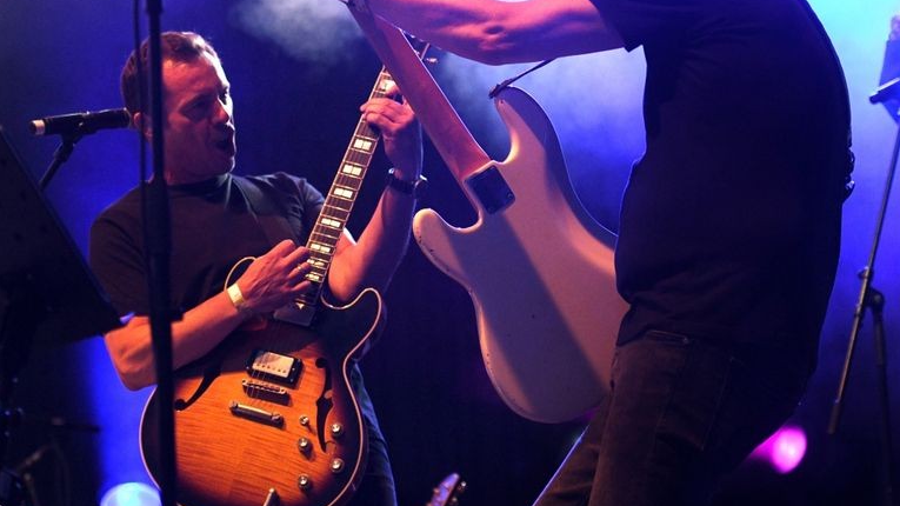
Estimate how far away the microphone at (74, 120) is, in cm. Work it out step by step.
Edges: (30, 129), (131, 117)
Physical span parallel to the image plane: about 31.2 cm
Span in pixels = sqrt((131 - 30)^2 + (129 - 117)^2) = 102 px
Focal length: about 1110 px
Distance from the camera = focal length * physical span / span in pixels = 1110 * 31.2 / 102 = 339.5 cm
